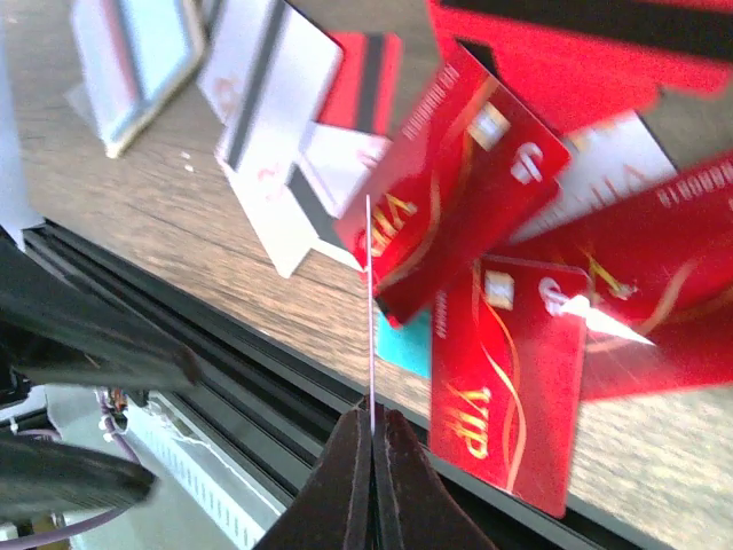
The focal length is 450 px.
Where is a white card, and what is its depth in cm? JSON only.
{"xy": [620, 160], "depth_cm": 11.7}
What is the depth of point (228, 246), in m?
0.26
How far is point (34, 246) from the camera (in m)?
0.58
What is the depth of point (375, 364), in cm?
19.4
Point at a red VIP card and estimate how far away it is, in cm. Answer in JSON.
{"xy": [507, 350], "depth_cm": 14.7}
